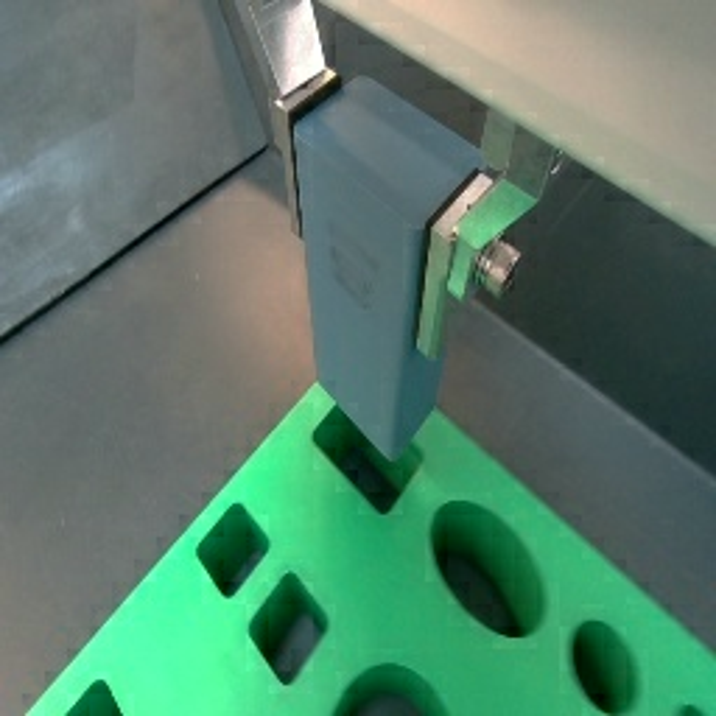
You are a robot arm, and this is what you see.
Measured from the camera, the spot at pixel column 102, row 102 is 0.387 m away.
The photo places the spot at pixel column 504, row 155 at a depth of 0.105 m.
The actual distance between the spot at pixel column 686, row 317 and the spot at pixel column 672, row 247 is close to 0.033 m.
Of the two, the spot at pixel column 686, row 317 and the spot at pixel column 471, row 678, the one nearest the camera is the spot at pixel column 471, row 678.
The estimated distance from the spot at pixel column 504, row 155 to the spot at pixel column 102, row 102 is 0.406 m.
